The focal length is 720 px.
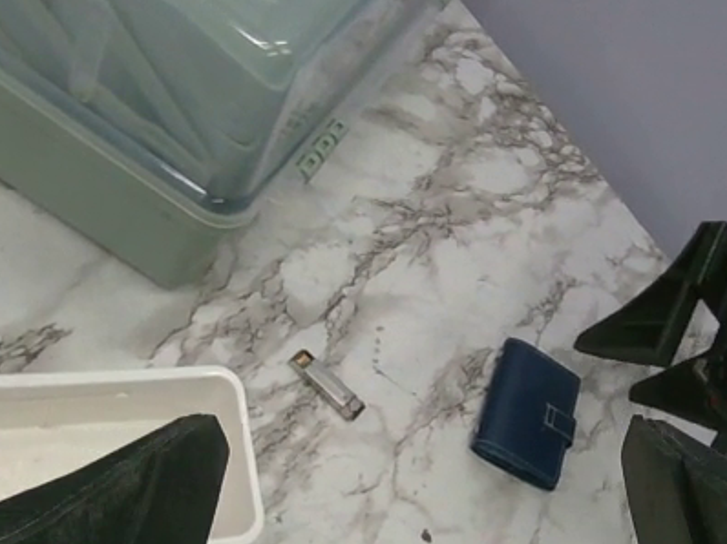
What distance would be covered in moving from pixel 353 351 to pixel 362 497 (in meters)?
0.106

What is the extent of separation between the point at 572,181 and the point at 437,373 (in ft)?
1.022

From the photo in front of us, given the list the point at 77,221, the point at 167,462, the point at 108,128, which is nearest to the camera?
the point at 167,462

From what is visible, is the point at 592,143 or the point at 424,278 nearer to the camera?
the point at 424,278

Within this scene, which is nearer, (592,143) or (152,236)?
(152,236)

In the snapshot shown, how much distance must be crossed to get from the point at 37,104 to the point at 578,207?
51.3cm

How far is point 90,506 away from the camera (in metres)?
0.100

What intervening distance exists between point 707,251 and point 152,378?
334 mm

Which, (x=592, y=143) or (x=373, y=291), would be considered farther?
(x=592, y=143)

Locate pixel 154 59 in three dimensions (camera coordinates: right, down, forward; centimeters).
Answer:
(-9.2, -9.4, 34.3)

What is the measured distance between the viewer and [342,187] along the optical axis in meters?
0.592

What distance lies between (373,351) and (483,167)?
25.0 centimetres

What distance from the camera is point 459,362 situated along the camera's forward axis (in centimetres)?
55.4

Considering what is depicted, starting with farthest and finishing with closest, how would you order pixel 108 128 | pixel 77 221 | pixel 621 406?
pixel 621 406 > pixel 77 221 > pixel 108 128

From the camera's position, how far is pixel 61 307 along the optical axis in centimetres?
44.4

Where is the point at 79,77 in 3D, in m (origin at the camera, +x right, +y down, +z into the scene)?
(-0.132, -0.090, 0.365)

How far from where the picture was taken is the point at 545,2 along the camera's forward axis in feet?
2.554

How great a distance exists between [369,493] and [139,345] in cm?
17.2

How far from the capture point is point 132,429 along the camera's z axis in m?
0.418

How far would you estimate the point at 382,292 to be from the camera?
55.6 cm

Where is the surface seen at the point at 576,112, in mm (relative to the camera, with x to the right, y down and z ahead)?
(239, -178, 798)

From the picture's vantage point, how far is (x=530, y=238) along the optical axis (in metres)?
0.666

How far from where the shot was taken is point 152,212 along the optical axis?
1.339ft
